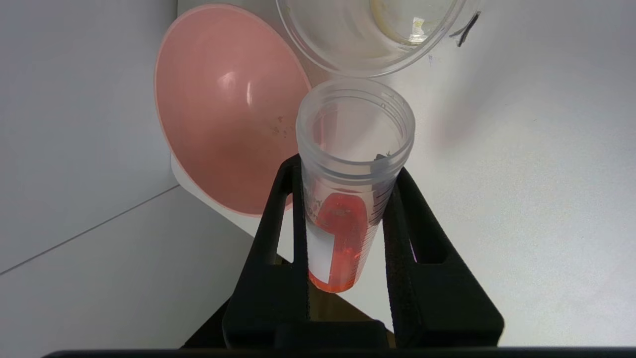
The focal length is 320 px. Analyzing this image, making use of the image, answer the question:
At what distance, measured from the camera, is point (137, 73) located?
0.303 metres

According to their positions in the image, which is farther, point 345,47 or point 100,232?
point 100,232

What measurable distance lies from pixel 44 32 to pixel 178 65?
3.49 inches

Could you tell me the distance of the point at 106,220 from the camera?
1.148 feet

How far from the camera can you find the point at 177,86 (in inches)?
10.27

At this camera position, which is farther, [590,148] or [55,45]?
[55,45]

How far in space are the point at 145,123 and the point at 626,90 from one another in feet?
1.279

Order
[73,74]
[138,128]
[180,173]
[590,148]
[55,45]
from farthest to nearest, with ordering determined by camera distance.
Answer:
[180,173] → [138,128] → [73,74] → [55,45] → [590,148]

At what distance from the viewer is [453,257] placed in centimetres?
7.8

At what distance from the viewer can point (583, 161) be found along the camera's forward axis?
0.201m

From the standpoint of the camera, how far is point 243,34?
0.768 feet

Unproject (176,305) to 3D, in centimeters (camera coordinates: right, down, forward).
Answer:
(-24.8, 23.1, 57.1)

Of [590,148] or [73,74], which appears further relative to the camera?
[73,74]

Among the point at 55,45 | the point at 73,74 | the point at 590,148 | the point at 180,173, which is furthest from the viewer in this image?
the point at 180,173

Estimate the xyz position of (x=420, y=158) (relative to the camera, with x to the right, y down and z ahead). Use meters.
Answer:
(0.083, -0.014, 0.252)

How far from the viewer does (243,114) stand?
29.8 centimetres

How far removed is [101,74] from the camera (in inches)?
10.77

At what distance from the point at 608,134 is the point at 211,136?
28.6 cm

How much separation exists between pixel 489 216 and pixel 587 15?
5.45 inches

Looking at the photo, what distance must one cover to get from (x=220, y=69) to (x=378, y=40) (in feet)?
0.432

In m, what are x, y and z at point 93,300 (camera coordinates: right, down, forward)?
(-0.269, 0.150, 0.386)

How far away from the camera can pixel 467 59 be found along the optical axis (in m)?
0.210

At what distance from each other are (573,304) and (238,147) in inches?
11.73
